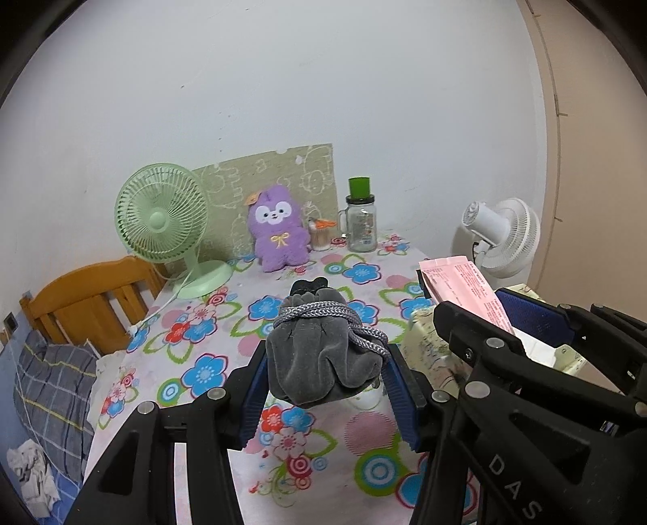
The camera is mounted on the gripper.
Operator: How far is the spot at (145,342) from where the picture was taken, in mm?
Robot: 406 millimetres.
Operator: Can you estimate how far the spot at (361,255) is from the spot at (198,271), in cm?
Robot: 42.0 centimetres.
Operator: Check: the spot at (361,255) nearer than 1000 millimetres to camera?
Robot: Yes.
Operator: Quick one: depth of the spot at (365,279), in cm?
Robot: 52.3 centimetres.
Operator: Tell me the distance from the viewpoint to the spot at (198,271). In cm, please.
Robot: 58.0 centimetres.
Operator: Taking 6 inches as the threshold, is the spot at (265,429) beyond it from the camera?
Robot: Yes.
